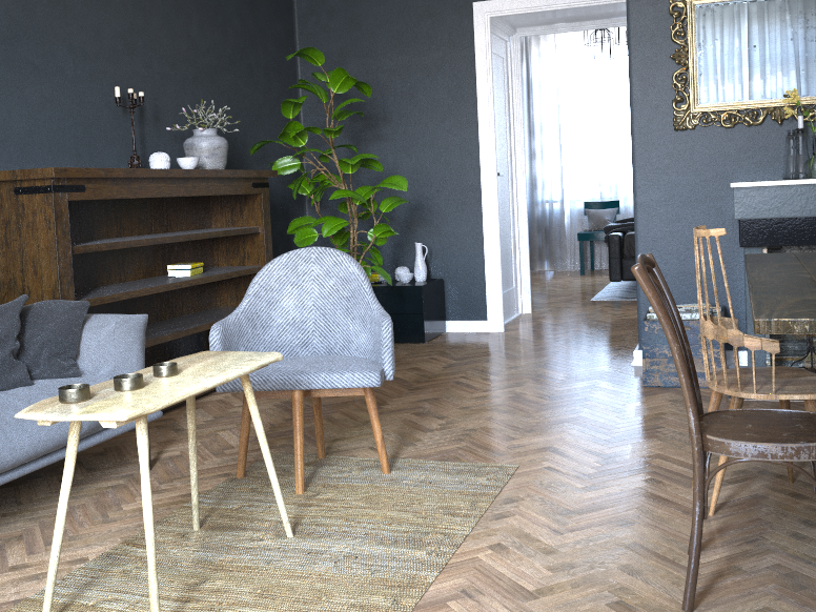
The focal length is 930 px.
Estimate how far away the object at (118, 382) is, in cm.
234.1
